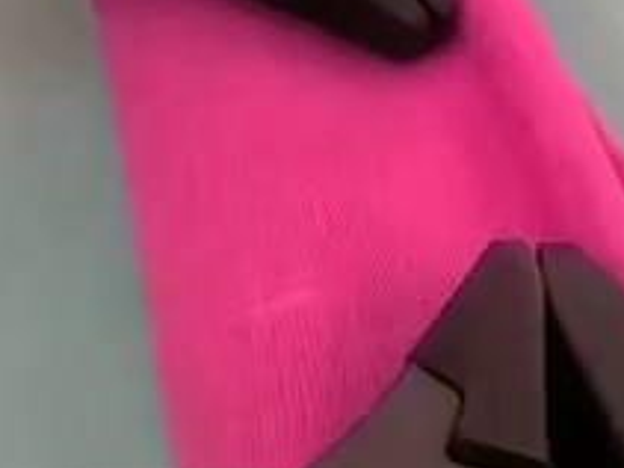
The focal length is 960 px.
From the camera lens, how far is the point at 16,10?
0.763 feet

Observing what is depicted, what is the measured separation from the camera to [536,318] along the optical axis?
0.084 metres

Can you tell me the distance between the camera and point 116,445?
162 millimetres

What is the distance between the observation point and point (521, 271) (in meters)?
0.094

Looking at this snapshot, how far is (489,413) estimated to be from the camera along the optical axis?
6.8 centimetres
